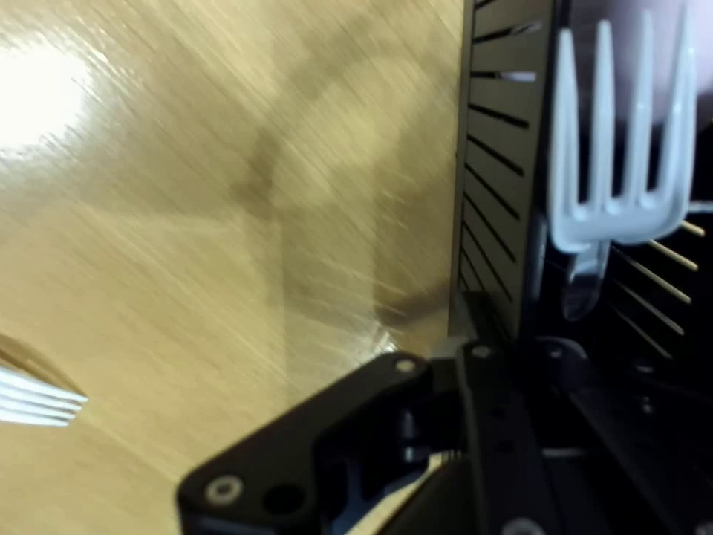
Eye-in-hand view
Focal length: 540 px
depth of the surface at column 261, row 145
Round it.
Around 8 inches.
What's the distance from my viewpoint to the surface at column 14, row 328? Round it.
9 inches, roughly.
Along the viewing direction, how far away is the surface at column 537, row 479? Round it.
The camera is 3 inches from the surface at column 537, row 479.
